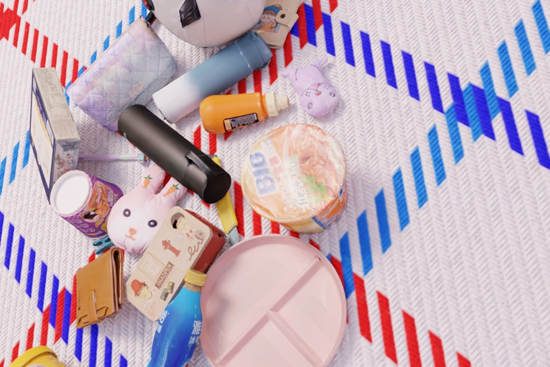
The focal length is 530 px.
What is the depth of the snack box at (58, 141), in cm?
97.1
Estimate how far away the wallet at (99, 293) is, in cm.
86.8
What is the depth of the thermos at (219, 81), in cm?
94.0
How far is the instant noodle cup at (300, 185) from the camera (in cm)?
78.4
